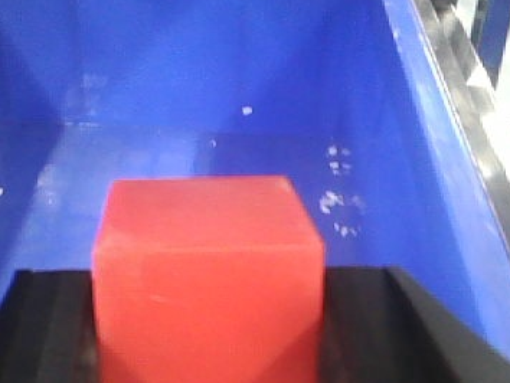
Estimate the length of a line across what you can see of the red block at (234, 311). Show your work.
Real size ≈ 3.4 cm
Opposite edges: (94, 316), (321, 308)
Apparent size = sqrt((321 - 94)^2 + (316 - 308)^2) = 227 px
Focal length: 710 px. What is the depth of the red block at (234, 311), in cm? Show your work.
Distance from the camera = focal length * real size / apparent size = 710 * 3.4 / 227 = 10.6 cm
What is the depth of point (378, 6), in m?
0.485
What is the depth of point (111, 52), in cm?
58.9
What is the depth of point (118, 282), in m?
0.104
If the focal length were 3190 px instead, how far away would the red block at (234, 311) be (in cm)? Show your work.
Distance from the camera = focal length * real size / apparent size = 3190 * 3.4 / 227 = 47.8 cm
